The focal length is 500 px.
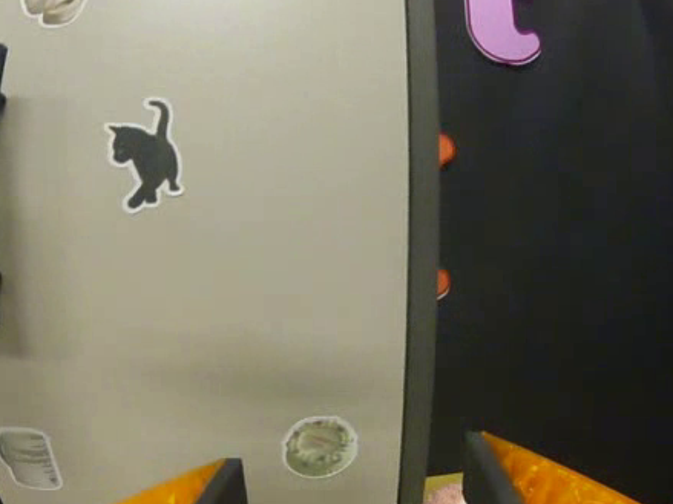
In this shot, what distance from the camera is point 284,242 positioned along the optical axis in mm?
246

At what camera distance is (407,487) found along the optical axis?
283mm

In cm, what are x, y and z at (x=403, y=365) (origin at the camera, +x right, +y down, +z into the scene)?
(3.9, 7.4, 27.1)

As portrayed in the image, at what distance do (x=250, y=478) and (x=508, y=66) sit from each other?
2.773ft

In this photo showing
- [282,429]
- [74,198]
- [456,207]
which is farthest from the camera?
[456,207]

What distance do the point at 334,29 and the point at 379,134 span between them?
0.07 meters

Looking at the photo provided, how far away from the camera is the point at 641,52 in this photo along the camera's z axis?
0.83 metres

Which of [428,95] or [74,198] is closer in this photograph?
[74,198]

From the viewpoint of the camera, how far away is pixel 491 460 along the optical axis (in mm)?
129

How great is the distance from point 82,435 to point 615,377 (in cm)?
92.6

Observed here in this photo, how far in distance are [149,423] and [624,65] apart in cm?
106.9

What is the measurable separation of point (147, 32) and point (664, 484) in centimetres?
118.6

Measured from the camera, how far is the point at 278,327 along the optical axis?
0.821ft

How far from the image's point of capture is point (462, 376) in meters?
0.79

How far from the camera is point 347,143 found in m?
0.25

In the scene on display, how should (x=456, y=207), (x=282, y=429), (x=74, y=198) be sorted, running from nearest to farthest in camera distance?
1. (x=74, y=198)
2. (x=282, y=429)
3. (x=456, y=207)

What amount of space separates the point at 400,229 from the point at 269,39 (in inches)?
5.39

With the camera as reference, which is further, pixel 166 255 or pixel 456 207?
pixel 456 207

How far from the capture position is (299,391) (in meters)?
0.26

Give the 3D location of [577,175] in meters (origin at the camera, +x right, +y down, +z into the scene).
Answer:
(0.441, -0.158, 0.809)

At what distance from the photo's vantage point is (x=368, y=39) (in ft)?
0.81

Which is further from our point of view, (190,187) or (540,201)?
(540,201)

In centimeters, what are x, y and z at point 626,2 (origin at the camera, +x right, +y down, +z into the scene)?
(66.1, -64.4, 83.3)
